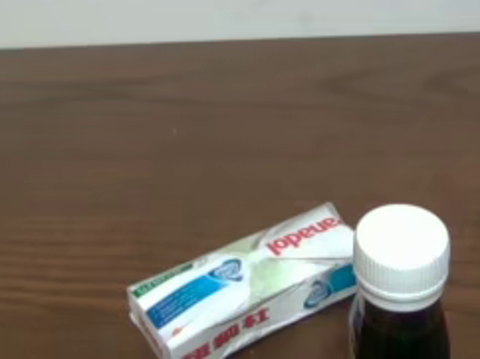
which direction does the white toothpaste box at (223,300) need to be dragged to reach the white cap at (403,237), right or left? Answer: right
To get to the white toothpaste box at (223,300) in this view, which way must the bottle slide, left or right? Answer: left
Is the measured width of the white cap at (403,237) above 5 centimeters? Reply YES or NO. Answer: NO
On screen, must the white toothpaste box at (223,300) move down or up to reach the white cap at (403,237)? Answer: up
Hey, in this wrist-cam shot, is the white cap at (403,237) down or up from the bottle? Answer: up
